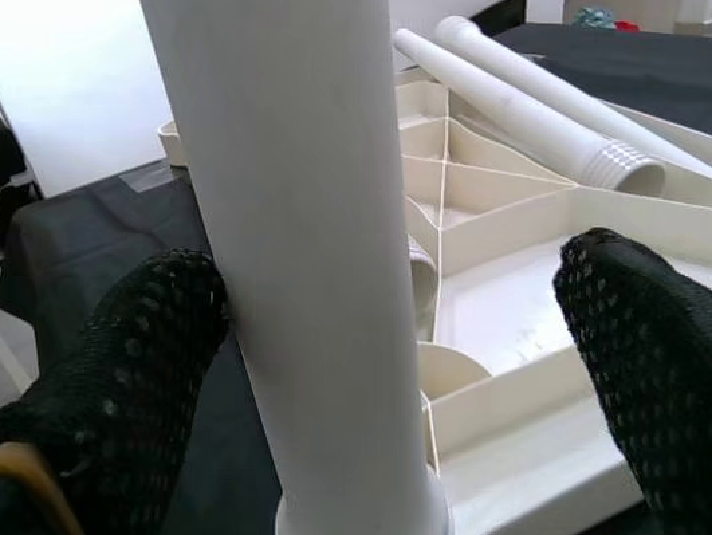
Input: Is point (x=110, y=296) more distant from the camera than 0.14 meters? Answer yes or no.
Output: No
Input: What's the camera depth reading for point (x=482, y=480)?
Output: About 0.185 meters
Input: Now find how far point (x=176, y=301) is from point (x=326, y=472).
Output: About 0.047 meters
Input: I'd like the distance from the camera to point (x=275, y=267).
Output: About 0.086 meters
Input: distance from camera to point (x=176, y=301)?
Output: About 0.081 meters
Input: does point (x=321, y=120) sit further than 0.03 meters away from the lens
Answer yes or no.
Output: Yes
